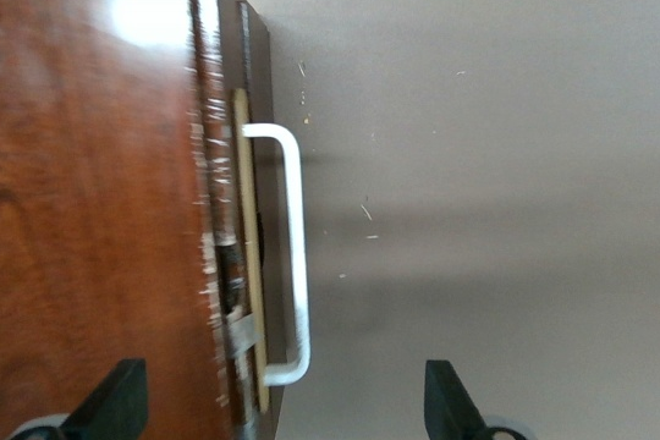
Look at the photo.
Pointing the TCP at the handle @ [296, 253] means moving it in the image up.
